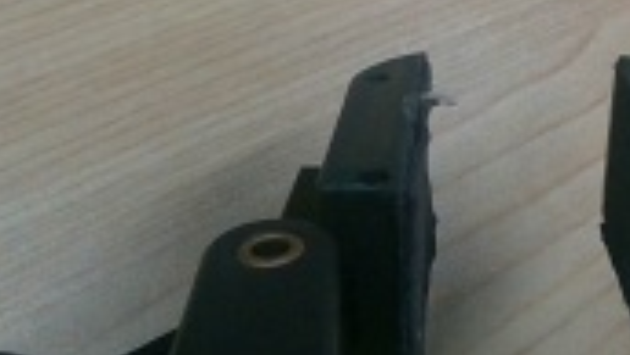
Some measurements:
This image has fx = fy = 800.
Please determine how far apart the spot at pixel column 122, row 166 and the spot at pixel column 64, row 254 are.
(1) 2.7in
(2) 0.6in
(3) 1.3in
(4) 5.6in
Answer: 2
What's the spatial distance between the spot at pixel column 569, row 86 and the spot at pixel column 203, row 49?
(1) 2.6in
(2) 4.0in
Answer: 1
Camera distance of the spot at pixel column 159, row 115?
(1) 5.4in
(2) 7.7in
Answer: 1
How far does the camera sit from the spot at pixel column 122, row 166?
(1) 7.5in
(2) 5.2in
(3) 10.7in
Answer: 2
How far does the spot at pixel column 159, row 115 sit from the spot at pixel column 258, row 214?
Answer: 1.0in.
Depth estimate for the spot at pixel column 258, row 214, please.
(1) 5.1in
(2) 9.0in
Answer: 1
